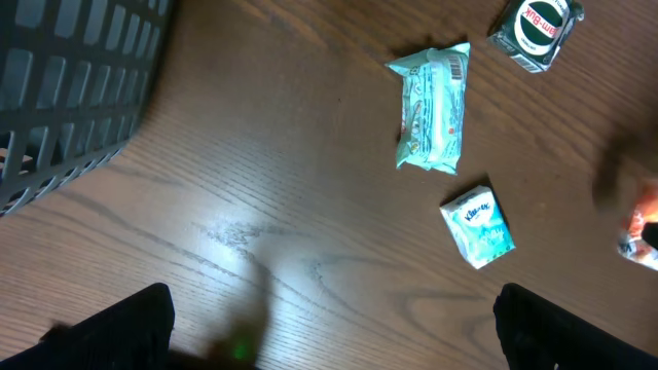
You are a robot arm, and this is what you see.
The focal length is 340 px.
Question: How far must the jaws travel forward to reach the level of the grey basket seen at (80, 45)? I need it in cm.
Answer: 11.2 cm from the fingertips.

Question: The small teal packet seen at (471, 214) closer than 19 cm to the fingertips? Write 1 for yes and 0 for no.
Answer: 0

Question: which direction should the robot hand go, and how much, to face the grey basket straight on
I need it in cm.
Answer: Slide 12.8 cm left and 6.2 cm up.

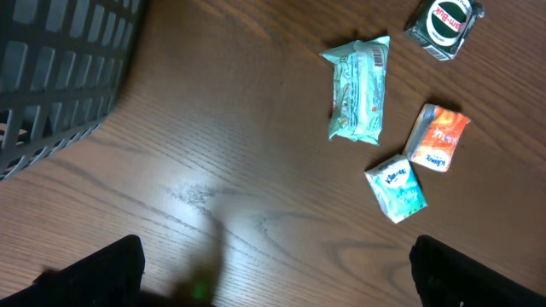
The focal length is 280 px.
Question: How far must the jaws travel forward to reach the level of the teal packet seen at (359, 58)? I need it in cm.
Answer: 24.5 cm from the fingertips.

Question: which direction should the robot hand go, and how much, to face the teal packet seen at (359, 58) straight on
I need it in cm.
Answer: Slide 9.1 cm right and 3.4 cm up.

